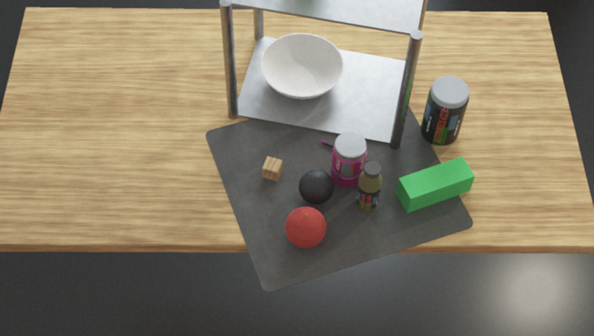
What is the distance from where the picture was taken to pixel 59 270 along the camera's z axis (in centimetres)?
250.7

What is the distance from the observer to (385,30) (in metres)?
1.43

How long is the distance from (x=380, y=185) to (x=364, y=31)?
0.47 m

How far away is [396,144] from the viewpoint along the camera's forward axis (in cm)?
166.1

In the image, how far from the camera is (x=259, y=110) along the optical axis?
1.72 metres

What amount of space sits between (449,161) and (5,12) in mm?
2100

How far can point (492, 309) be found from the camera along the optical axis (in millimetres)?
2466

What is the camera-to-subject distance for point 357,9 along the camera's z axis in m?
1.45

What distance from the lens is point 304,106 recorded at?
67.98 inches

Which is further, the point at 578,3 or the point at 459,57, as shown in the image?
the point at 578,3

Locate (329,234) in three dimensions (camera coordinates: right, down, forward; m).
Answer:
(0.061, 0.123, 1.564)

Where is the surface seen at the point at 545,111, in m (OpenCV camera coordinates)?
(0.515, -0.117, 1.740)

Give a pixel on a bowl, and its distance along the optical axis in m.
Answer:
[302,65], 1.783 m

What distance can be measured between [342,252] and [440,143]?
314mm

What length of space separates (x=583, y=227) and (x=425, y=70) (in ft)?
1.53

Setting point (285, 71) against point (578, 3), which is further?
point (578, 3)

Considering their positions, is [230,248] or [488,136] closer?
[230,248]

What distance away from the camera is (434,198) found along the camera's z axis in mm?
1590
